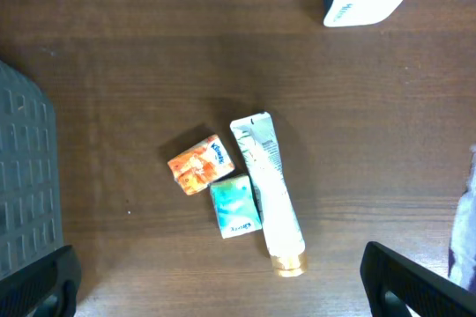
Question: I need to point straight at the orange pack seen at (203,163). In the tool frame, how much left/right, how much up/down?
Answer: 26 mm left, then 97 mm down

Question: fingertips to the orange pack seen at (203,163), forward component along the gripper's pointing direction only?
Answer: 261 mm

